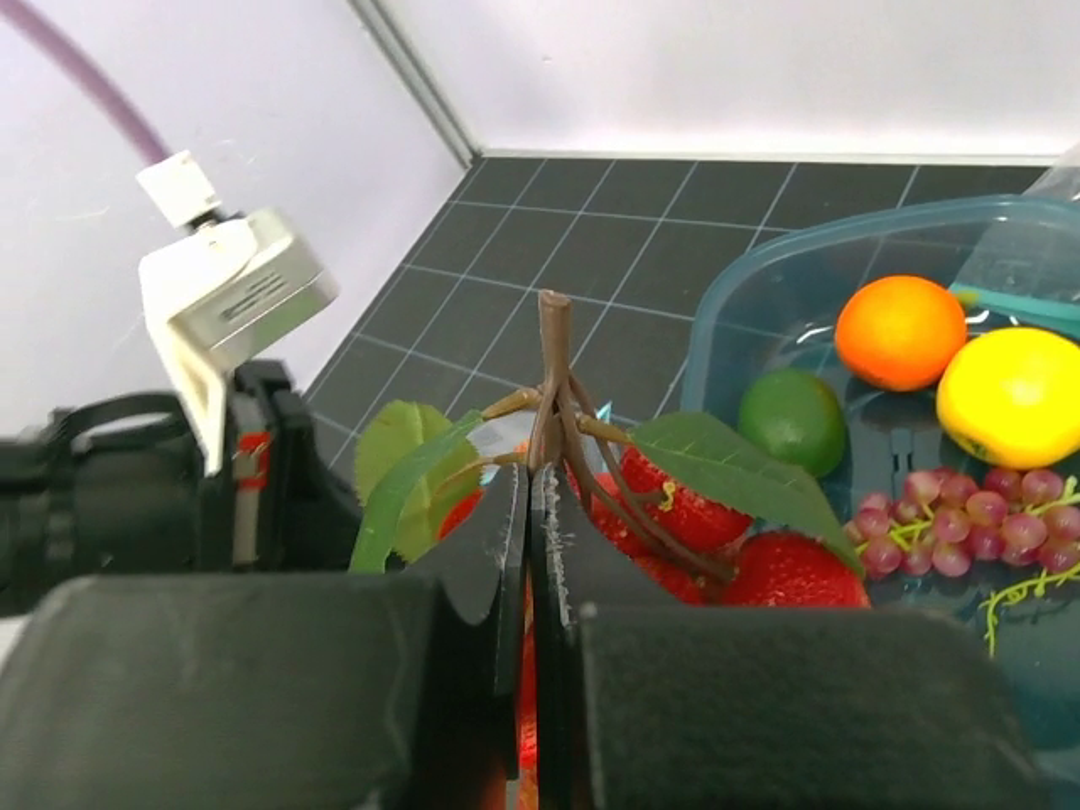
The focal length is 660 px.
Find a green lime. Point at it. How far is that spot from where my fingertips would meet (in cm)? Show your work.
Where the fingertips would meet: pixel (530, 484), depth ~ 14.9 cm
Green lime: pixel (788, 412), depth ~ 42.0 cm
Forward = object depth - fingertip depth = 42.0 - 14.9 = 27.1 cm
Right of the fingertips ~ 16.0 cm
Down from the fingertips ~ -1.3 cm
Distance = sqrt(forward**2 + right**2 + down**2) = sqrt(27.1**2 + 16.0**2 + (-1.3)**2) = 31.5 cm
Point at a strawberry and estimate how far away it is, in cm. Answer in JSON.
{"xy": [692, 515], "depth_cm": 15.8}
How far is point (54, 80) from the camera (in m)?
0.585
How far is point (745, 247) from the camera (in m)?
0.589
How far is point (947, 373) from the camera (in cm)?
39.8
